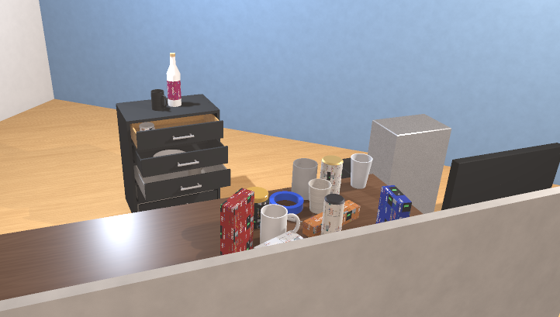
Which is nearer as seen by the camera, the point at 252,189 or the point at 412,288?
the point at 412,288

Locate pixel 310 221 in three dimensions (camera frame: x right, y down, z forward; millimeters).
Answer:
(83, 172, 1348)

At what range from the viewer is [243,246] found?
1.216 m

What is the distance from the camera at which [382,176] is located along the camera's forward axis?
8.546ft

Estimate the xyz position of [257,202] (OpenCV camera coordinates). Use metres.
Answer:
(-0.060, 0.120, 1.335)

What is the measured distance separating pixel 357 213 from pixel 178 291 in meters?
0.854

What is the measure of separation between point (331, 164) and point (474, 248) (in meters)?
0.649

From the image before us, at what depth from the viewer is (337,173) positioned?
1.512m

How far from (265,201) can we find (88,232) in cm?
48.8

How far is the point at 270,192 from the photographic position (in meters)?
1.564

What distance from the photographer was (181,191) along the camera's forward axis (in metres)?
2.645

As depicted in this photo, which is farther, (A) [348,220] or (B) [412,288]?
(A) [348,220]

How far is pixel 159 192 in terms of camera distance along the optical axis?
101.75 inches

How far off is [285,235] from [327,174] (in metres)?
0.340

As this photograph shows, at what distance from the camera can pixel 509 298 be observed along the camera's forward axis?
100.9 centimetres

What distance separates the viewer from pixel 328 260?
76.0 cm

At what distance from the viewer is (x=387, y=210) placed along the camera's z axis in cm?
125.5

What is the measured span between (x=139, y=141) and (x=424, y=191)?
5.052 feet

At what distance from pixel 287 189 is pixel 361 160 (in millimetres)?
266

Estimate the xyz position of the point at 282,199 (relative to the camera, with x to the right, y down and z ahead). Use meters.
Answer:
(0.008, 0.127, 1.524)
